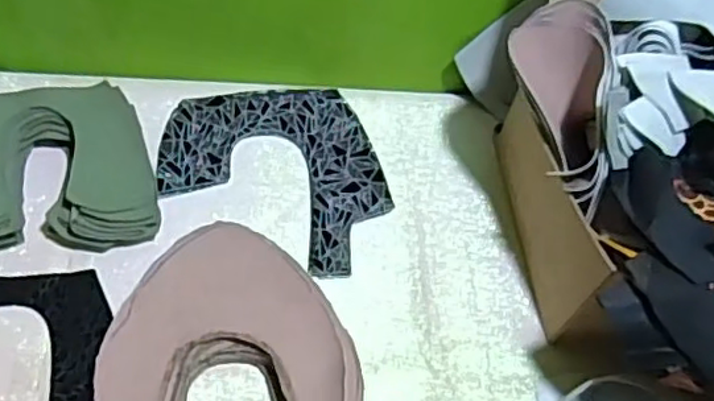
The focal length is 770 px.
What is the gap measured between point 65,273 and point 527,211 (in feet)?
1.202

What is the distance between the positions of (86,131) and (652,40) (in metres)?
0.437

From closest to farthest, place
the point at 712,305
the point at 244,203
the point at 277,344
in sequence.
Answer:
the point at 712,305, the point at 277,344, the point at 244,203

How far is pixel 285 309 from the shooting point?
54.6 cm

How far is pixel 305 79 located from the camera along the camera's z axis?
69.5cm

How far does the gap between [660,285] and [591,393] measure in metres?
0.114

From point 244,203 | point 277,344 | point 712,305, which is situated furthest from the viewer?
point 244,203

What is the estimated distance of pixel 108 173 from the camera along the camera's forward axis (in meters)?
0.584

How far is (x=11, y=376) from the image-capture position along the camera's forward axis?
0.523 metres

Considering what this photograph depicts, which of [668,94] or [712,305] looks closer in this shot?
[712,305]

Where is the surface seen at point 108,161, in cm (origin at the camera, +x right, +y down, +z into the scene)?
(-19.6, -3.1, 58.9)

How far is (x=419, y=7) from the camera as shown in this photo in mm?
639

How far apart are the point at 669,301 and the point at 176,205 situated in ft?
1.188

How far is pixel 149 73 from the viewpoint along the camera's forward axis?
2.214 feet

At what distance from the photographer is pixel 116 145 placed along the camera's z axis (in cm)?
59.8

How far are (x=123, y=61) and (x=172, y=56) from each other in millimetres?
45

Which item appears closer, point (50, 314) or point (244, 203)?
point (50, 314)

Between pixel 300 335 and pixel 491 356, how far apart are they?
0.148 m

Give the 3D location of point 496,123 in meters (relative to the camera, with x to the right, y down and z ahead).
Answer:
(0.123, -0.069, 0.695)

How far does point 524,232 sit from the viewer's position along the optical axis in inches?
24.92

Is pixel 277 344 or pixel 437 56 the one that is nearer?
pixel 277 344

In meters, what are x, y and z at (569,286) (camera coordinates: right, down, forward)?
(0.152, 0.062, 0.577)

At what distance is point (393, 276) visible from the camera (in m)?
0.609
